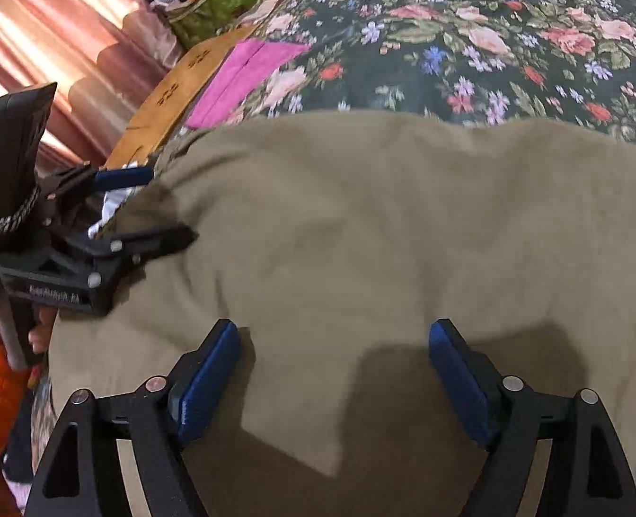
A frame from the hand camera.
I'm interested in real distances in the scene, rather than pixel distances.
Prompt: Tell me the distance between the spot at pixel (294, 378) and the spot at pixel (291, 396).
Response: Roughly 0.7 centimetres

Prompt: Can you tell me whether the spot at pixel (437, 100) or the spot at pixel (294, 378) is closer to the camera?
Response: The spot at pixel (294, 378)

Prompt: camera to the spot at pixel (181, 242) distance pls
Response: Roughly 15.4 centimetres

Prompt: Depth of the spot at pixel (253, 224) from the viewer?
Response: Roughly 14.3 centimetres

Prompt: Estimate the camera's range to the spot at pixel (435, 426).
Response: Roughly 9.2 centimetres

